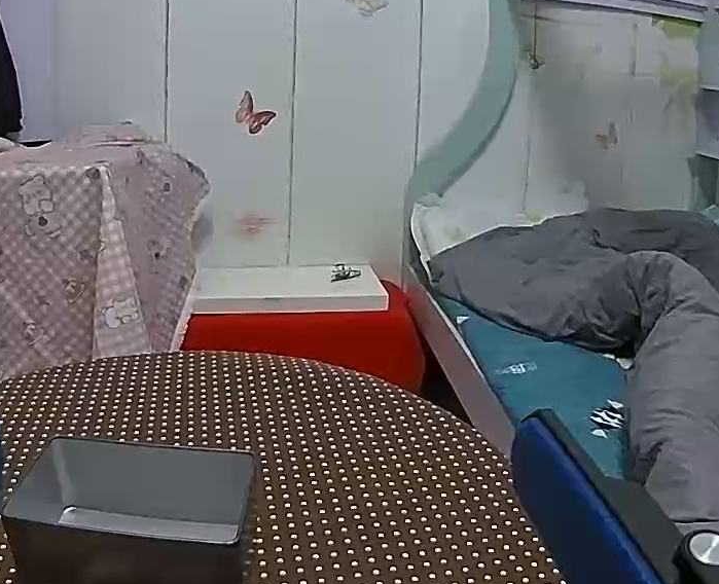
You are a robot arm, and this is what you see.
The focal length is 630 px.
**Question:** From the camera, how far is pixel (x=0, y=176)?
**Answer:** 1.14 m.

**Question:** Measure the straight-line distance from pixel (x=489, y=110) to pixel (x=479, y=236).
**Answer:** 0.43 m.

**Question:** Along the viewing direction, how far away is pixel (x=586, y=44)?
**Answer:** 1.93 m.

**Question:** How far does pixel (x=300, y=137) lie from the point of view of this shot?
**Answer:** 1.92 m.

**Question:** Pixel (x=489, y=110) vs pixel (x=688, y=422): how much deeper into the scene is the first?
**Answer:** 1.13 m.

**Question:** If you stretched a string from pixel (x=300, y=137) straight to pixel (x=688, y=422), how long would it be?
**Answer:** 1.45 m.

**Question:** For this image, determine the depth of pixel (x=479, y=236).
**Answer:** 1.84 m.

**Question:** Report the depth value at pixel (x=59, y=50).
**Answer:** 1.70 m.

